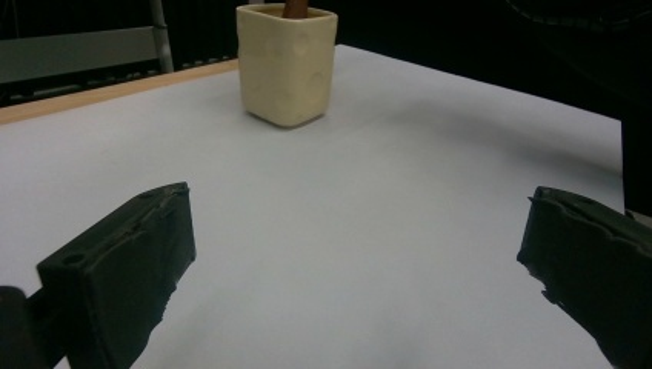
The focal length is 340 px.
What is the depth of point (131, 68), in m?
1.862
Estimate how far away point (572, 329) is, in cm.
19.3
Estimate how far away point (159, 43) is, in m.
1.621
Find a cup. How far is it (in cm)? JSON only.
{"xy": [285, 63], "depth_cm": 32.0}
